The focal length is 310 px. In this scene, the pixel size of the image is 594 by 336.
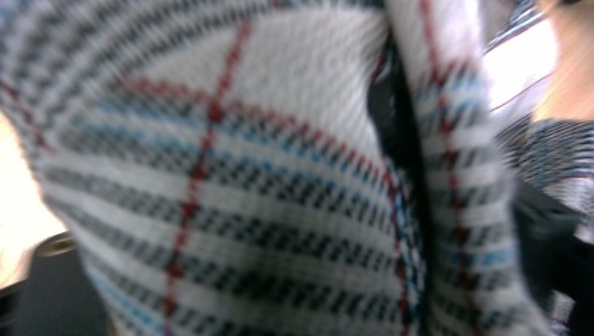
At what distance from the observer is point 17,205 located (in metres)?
0.127

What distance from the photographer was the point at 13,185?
129mm

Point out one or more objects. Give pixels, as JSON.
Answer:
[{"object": "cloth", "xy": [245, 174]}]

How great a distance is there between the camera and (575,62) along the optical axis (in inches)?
7.14
